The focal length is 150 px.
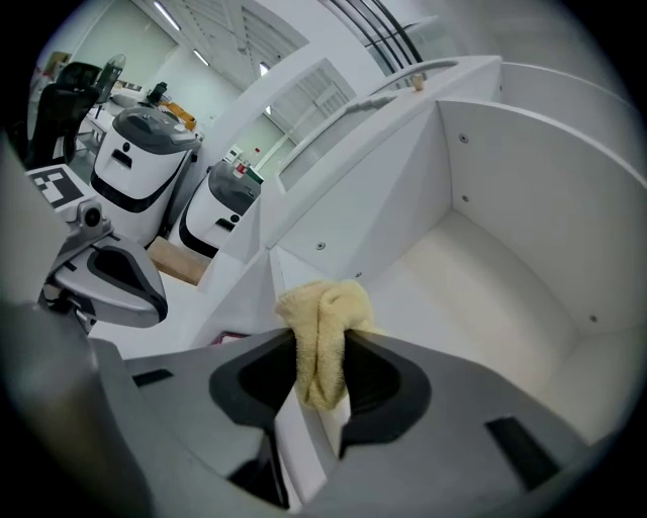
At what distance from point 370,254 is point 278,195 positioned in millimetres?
193

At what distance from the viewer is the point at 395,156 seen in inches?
6.57

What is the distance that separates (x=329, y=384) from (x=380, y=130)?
0.820 ft

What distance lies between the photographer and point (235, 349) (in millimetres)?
63

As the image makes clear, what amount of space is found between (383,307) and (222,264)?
507 millimetres

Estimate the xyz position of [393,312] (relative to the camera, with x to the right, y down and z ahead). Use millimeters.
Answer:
(143, 115, 287)

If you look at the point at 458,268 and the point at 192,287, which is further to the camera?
the point at 192,287

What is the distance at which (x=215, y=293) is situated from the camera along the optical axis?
0.520m

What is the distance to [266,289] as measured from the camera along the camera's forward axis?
244 millimetres

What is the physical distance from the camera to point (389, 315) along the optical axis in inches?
11.39

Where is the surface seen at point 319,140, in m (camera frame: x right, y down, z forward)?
(-0.009, -0.263, 0.297)

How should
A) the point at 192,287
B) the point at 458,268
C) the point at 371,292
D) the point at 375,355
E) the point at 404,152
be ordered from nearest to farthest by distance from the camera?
the point at 375,355 < the point at 404,152 < the point at 458,268 < the point at 371,292 < the point at 192,287

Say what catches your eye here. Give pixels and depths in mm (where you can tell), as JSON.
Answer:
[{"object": "shelf", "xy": [485, 305]}, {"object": "yellow cloth", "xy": [321, 325], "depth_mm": 96}]

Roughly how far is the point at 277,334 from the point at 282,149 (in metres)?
6.673

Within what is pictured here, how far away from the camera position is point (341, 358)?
9.2cm

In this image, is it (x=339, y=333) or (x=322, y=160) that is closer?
(x=339, y=333)

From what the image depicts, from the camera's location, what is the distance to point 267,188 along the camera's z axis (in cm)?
32.2

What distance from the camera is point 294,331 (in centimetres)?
9.3
